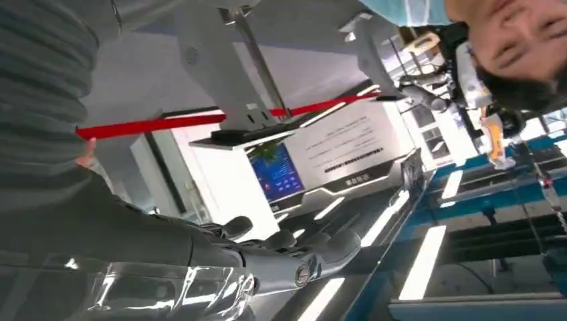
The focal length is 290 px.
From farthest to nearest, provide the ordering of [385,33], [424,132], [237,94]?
1. [424,132]
2. [385,33]
3. [237,94]

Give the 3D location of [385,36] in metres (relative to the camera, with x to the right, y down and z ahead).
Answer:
(1.486, -1.849, 4.211)

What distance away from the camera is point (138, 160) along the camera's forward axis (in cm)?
392.6

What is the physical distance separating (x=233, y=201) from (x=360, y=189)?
16.443 ft

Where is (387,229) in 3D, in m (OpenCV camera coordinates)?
(1.579, 1.023, 4.402)

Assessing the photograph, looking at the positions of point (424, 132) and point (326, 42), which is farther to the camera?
point (424, 132)

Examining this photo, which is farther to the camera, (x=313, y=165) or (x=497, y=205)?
(x=313, y=165)

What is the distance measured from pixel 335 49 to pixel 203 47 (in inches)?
113.89

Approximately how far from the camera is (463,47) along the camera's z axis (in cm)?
160.8

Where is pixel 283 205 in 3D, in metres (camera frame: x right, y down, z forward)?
(-0.003, 1.393, 9.403)

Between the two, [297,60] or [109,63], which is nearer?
[109,63]

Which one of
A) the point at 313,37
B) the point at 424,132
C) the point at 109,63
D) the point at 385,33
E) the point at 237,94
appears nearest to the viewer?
the point at 237,94

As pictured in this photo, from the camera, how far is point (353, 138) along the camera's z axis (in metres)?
7.577

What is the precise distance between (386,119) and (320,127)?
1.783m

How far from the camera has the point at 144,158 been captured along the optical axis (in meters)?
3.832

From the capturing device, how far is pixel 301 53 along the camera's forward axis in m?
3.465

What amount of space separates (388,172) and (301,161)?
2.539m

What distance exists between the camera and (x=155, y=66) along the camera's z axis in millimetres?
2333

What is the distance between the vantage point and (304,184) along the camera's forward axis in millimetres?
8743

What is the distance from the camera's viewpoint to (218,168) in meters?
3.564

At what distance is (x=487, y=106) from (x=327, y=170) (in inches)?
258.69

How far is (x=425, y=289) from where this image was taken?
2381mm

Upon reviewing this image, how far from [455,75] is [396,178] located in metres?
5.819
